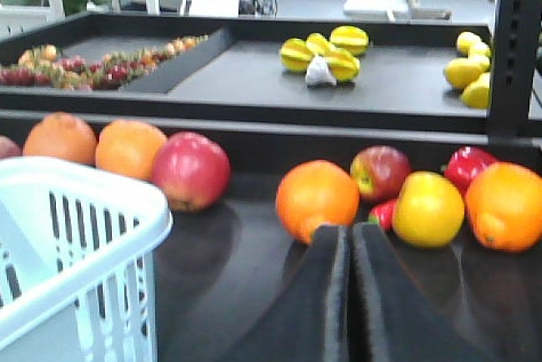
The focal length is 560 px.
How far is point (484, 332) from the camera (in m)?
0.509
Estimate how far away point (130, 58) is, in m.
1.301
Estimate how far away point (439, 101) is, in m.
1.117
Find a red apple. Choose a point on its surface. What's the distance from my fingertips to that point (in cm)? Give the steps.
Where the fingertips would meet: pixel (352, 263), depth ≈ 12.0 cm
Red apple: pixel (192, 168), depth ≈ 67.2 cm
Forward = object depth − fingertip depth = 67.2 − 12.0 = 55.2 cm
Right of the fingertips ≈ -19.0 cm
Down from the fingertips ≈ 2.4 cm
Straight-line distance = √(forward² + right² + down²) = √(55.2² + (-19.0)² + 2.4²) = 58.4 cm
